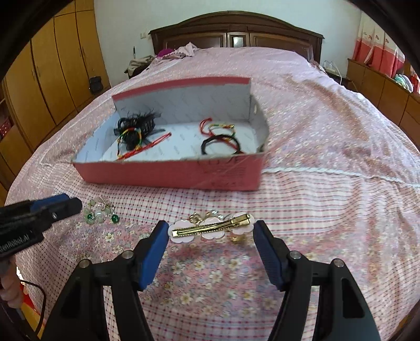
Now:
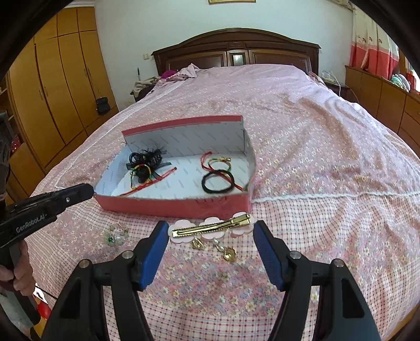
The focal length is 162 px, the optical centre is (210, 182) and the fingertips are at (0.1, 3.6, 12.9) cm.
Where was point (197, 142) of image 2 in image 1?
[197, 107]
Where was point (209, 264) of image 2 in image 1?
[213, 247]
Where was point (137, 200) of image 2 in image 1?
[122, 163]
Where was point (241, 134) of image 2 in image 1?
[247, 100]
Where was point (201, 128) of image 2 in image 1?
[203, 91]
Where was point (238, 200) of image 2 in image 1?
[251, 163]
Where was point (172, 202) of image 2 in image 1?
[166, 164]
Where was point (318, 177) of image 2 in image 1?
[332, 152]
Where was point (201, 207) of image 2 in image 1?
[203, 171]
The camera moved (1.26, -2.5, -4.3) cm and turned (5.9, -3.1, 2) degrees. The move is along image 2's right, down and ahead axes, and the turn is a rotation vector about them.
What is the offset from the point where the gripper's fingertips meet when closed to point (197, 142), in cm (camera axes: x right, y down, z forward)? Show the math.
Match in image 1: (197, 107)
Lens distortion: too large to triangulate
Depth by eye ≈ 32.4 cm
Right of the camera ≈ -2.6 cm
Down from the camera ≈ -8.2 cm
From the fingertips = (right, down, depth) − fingertips = (-2.6, -8.2, 32.4) − (0.1, 3.6, 12.9) = (-2.7, -11.8, 19.5) cm
Would closing now pinch that exact spot? no
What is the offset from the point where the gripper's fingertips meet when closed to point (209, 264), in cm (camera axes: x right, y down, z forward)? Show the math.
Match in image 1: (213, 247)
Lens distortion: small
Without the rotation = (213, 247) rotated by (-5.9, 3.1, -2) degrees = (225, 267)
Disparity in x = 225 − 209 = 16 px
Pixels from centre = 225 − 210 = 15 px
Depth = (focal length × move right − pixels from centre × move ahead) / disparity = (162 × 1.26 − 15 × (-4.3)) / 16 = (204.12 − (-64.5)) / 16 = 268.62 / 16 = 16.8 cm
Right of the camera ≈ -0.1 cm
Down from the camera ≈ 9.4 cm
From the fingertips = (right, down, depth) − fingertips = (-0.1, 9.4, 16.8) − (0.1, 3.6, 12.9) = (-0.2, 5.8, 3.9) cm
Would closing now pinch that exact spot? no
